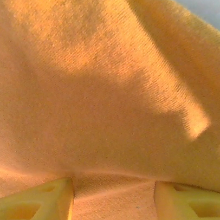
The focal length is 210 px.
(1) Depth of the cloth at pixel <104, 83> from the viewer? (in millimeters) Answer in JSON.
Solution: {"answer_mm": 78}
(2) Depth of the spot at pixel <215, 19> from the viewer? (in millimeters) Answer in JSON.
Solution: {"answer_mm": 68}
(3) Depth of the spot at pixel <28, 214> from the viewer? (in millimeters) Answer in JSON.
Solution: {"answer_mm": 72}
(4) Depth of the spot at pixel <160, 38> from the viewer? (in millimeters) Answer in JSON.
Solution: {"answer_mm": 71}
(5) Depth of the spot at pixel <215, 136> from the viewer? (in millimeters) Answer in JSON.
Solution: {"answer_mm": 75}
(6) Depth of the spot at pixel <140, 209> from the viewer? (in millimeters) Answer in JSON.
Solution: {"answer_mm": 96}
